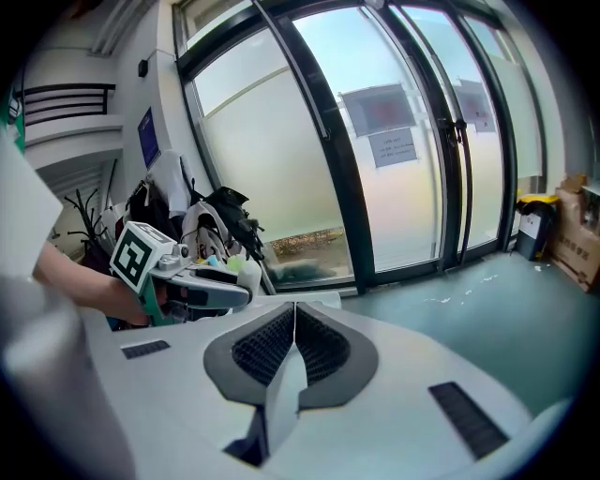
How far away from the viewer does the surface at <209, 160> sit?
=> 0.994 m
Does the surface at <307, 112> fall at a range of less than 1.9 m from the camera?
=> Yes
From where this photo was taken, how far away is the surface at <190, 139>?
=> 0.854 m
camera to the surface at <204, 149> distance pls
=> 0.950 m
